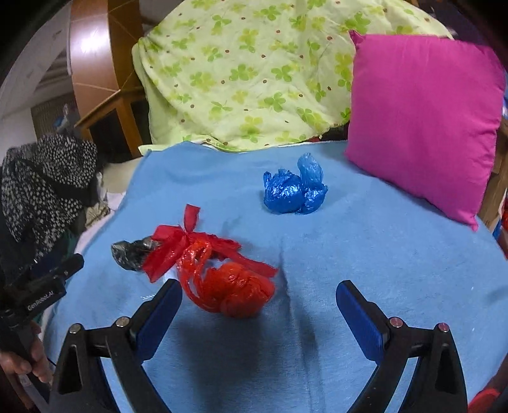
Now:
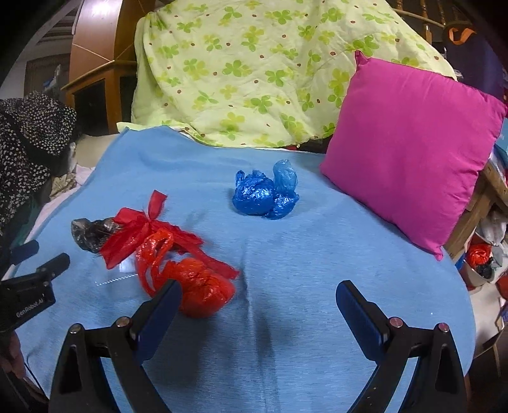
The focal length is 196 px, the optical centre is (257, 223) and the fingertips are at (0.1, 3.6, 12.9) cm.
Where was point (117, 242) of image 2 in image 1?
[158, 258]
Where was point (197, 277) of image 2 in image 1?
[237, 279]
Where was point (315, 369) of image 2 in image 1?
[359, 356]
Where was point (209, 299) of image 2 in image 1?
[250, 298]
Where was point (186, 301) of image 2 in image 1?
[229, 302]
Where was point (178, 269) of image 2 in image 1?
[219, 274]
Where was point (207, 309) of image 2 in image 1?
[250, 309]
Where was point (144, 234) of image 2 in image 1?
[183, 246]
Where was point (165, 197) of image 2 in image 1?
[198, 209]
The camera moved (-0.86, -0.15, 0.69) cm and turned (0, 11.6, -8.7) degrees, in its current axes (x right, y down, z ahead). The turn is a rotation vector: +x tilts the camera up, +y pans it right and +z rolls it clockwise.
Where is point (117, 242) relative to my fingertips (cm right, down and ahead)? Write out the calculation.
Match in image 1: (158, 258)
Lens distortion: too large to triangulate
Estimated depth ≈ 15.4 cm
Right of the camera ≈ -13.5 cm
Down from the camera ≈ 1.8 cm
Offset = (right, down, depth) - fingertips = (-13.5, 1.8, 15.4) - (0.1, 3.6, 12.9) = (-13.6, -1.8, 2.5) cm
Between the fingers? no
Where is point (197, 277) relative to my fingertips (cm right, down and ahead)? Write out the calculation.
Match in image 1: (237, 279)
Lens distortion: too large to triangulate
Estimated depth ≈ 17.6 cm
Right of the camera ≈ -5.7 cm
Down from the camera ≈ 5.1 cm
Offset = (right, down, depth) - fingertips = (-5.7, 5.1, 17.6) - (0.1, 3.6, 12.9) = (-5.8, 1.5, 4.7) cm
Between the fingers? no
